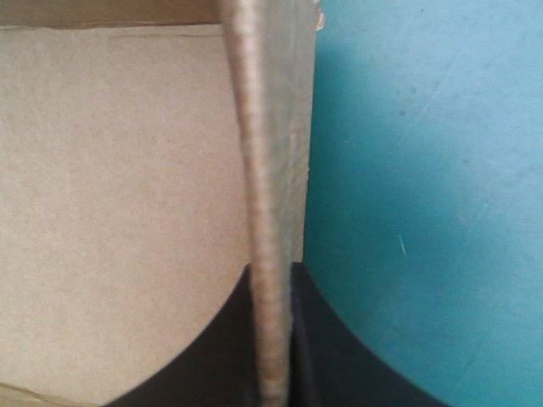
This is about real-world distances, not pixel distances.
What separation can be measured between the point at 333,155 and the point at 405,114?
3.4 cm

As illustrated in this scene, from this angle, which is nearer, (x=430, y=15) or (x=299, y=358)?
(x=299, y=358)

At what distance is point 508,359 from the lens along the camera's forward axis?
0.570 ft

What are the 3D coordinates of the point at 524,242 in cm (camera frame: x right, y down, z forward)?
(10.0, 2.3, 16.6)

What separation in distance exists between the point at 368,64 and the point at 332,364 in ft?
0.45

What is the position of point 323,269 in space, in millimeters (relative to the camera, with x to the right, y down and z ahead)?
(25, 40, 196)

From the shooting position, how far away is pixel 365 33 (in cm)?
17.5

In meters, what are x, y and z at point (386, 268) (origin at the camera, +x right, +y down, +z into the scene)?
(0.051, 0.037, 0.186)

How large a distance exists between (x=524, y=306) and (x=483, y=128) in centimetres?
7.3

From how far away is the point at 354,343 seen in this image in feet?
0.26

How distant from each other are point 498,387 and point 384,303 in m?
0.06

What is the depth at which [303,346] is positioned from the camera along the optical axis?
0.256 feet

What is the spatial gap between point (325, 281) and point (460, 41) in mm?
117

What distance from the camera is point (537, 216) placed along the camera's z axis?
0.16 m

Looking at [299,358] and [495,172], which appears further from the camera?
[495,172]

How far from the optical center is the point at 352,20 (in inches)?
6.94

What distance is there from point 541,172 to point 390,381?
13.1 centimetres

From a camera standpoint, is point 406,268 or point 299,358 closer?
point 299,358

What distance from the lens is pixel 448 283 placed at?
178 mm

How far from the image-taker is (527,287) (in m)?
0.17

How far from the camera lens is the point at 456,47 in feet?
0.54
